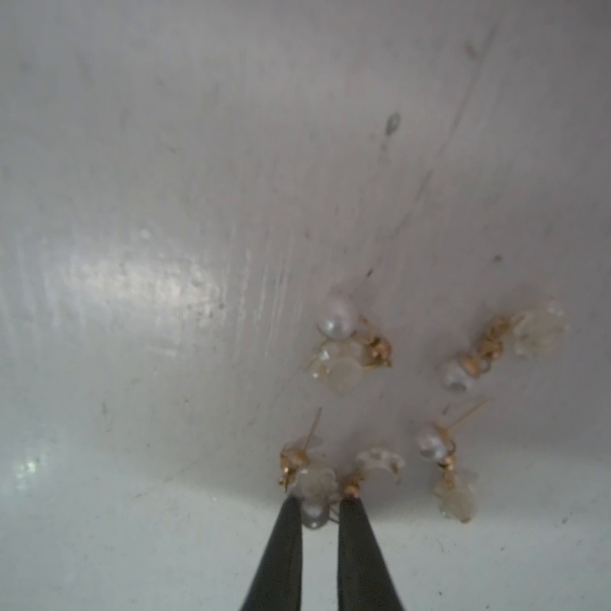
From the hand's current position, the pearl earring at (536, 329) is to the right.
